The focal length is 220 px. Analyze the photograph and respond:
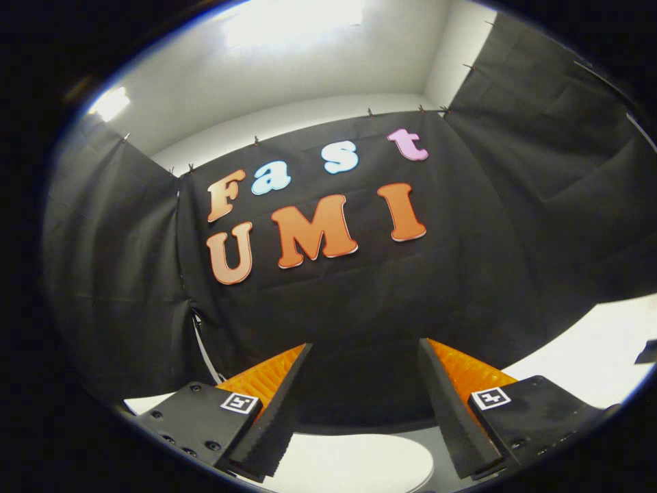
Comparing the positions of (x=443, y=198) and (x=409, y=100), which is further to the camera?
(x=409, y=100)

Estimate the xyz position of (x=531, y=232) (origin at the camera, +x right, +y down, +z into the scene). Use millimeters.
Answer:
(948, -93, 739)

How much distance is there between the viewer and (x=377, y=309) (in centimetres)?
90.8

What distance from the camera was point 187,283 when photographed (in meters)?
1.14

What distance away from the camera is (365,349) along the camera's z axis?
902 millimetres

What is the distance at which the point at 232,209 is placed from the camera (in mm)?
1181

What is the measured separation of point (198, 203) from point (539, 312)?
2.10 meters

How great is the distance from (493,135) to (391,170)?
0.68 m

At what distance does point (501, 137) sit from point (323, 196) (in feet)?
3.46

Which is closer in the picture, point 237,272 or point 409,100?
point 237,272

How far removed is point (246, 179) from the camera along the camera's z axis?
122.4 centimetres

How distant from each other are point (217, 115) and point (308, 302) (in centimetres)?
188.6

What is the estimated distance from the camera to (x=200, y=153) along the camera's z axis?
1426 millimetres

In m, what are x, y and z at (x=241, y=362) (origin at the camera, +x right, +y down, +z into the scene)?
(-0.553, 0.764, 1.092)

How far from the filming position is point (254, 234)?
1.12 m

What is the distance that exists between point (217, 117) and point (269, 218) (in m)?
1.37

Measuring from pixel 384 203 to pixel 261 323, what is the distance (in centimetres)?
91.1

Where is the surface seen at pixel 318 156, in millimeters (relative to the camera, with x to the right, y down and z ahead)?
(-72, -572, 1158)

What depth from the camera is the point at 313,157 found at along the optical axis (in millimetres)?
1164

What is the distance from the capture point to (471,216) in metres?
0.91

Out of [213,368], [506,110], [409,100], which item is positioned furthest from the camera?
[409,100]

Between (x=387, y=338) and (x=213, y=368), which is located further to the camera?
(x=213, y=368)

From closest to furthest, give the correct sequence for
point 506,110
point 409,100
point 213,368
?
point 506,110 → point 213,368 → point 409,100
